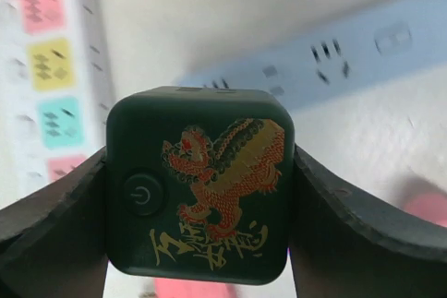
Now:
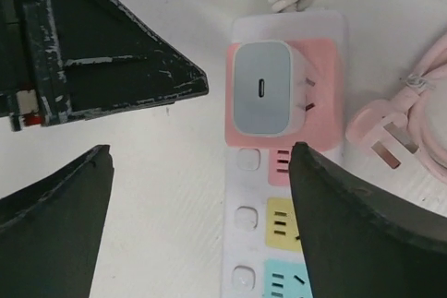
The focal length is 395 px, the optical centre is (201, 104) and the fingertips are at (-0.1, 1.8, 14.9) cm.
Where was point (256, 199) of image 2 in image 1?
[18, 51]
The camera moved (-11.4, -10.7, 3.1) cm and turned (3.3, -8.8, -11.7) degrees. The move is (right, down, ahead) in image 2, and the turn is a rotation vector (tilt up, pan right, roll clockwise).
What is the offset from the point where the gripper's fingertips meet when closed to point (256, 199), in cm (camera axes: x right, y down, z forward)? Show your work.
Same point in image 1: (18, 51)
Lens distortion: small
With the camera's turn undone = (18, 51) rotated by (-3.3, 8.8, 11.7) degrees = (99, 48)
Shift in x = 99 - 256 = -157 px
Pixels from centre = 99 - 201 = -102 px
Depth = (focal length × move right - pixels from centre × move ahead) / shift = (395 × (-11.4) - (-102) × 3.1) / (-157) = (-4503 - (-316.2)) / (-157) = -4186.8 / (-157) = 26.7 cm
Right of the camera = (x - centre x) × depth / focal length = (256 - 201) × 26.7 / 395 = 3.7 cm
Down from the camera = (y - centre y) × depth / focal length = (199 - 104) × 26.7 / 395 = 6.4 cm
Offset = (right, down, depth) - fingertips = (3.7, 6.4, 26.7) - (-0.1, 1.8, 14.9) = (3.8, 4.6, 11.8) cm
Is that point where the fingertips would close? no
